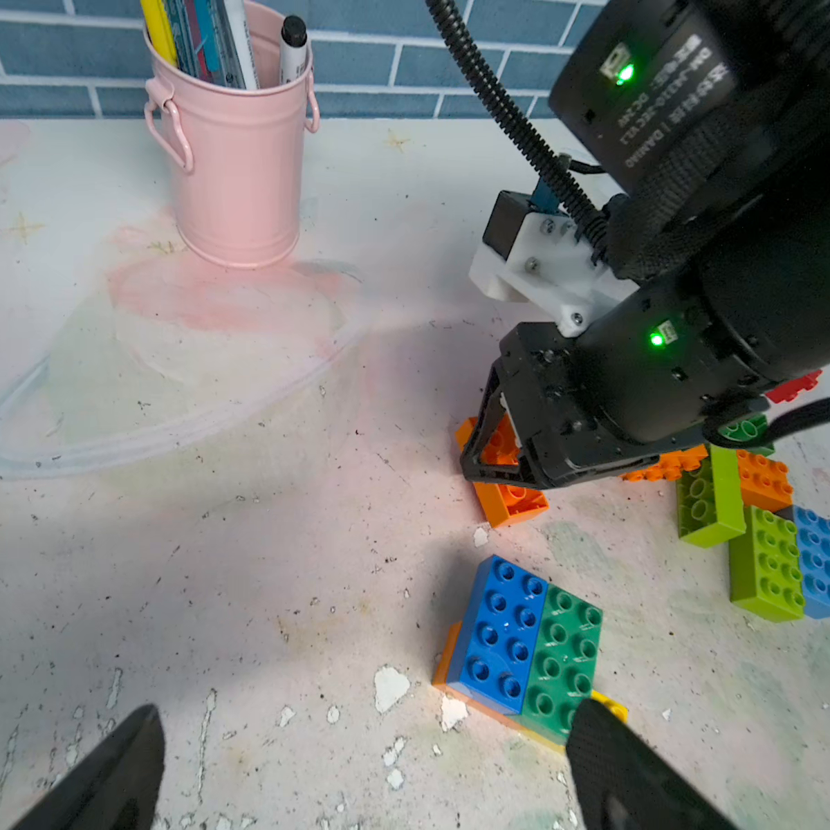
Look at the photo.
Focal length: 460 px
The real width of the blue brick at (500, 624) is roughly 0.037 m.
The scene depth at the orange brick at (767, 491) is 0.324 m.
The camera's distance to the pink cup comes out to 0.267 m.
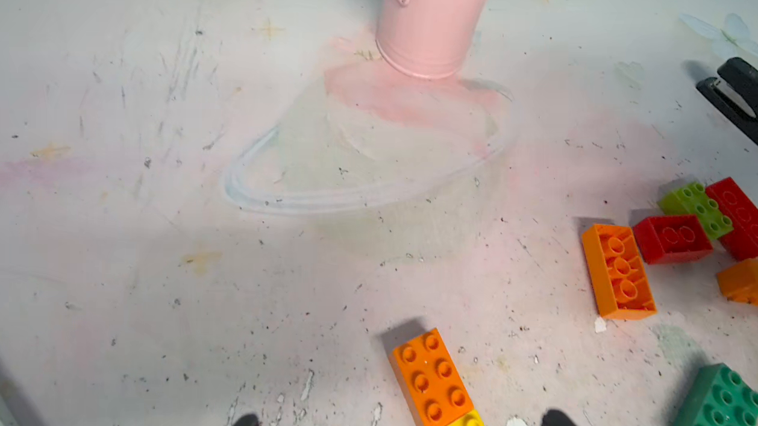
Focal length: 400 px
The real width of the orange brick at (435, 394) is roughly 0.034 m.
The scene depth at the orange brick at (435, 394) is 0.240 m.
